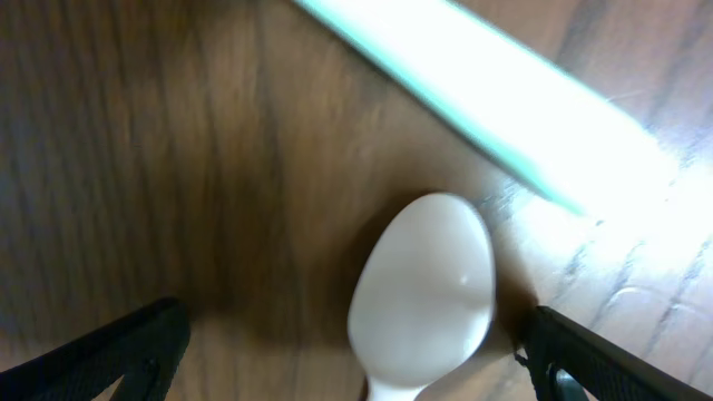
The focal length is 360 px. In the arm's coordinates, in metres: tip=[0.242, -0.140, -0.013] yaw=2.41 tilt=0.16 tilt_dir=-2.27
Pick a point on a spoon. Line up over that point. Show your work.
Spoon: pixel (421, 306)
Where the gripper would land: (352, 330)
Offset right in the image ≈ 0.017 m
Offset up in the image ≈ 0.008 m
Image right, in the arm's axes = (cos(yaw), sin(yaw)) = (cos(2.41), sin(2.41)) = (-0.744, 0.668)
Image up, in the arm's axes = (-sin(yaw), cos(yaw)) = (-0.668, -0.744)
Move = offset right × image right + offset up × image up = 0.017 × (-0.744, 0.668) + 0.008 × (-0.668, -0.744) = (-0.018, 0.005) m
Target = tip + move = (0.242, -0.140) + (-0.018, 0.005) = (0.224, -0.135) m
Length of the move = √((-0.018)² + 0.005²) = 0.019 m
Already lined up (within 0.02 m)? 0.019 < 0.02, so yes
